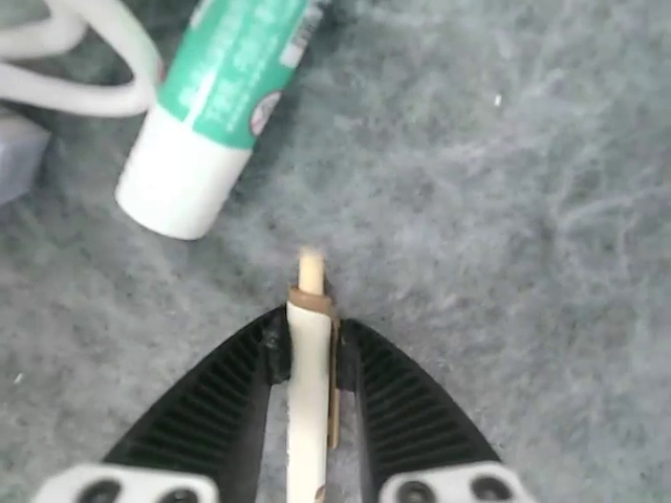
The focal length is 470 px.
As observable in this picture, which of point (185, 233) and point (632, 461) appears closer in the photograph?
point (185, 233)

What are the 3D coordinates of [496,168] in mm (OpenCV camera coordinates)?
(34, -19, 106)

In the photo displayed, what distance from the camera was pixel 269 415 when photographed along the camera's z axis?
125 millimetres

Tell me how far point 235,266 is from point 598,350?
0.314 ft

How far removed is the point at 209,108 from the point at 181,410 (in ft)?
0.186

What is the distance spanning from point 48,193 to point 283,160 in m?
0.055

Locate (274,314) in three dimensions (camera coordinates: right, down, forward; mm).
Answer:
(-18, 15, 115)

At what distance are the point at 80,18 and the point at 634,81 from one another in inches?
4.45

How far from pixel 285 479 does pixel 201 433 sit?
62 millimetres

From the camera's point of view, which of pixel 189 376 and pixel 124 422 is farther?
pixel 124 422

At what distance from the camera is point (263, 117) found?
92mm

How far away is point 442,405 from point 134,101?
3.46 inches

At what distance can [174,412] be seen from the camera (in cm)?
8.9

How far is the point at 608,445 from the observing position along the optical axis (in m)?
0.135

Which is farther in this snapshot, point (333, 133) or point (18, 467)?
point (18, 467)

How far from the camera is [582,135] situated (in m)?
0.104

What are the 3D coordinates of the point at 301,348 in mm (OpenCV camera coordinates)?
(-11, 24, 115)

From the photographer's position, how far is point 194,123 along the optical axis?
0.284 feet

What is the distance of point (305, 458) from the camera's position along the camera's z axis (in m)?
0.122

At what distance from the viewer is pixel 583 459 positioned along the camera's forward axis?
0.137 m

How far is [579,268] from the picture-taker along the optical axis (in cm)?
11.5
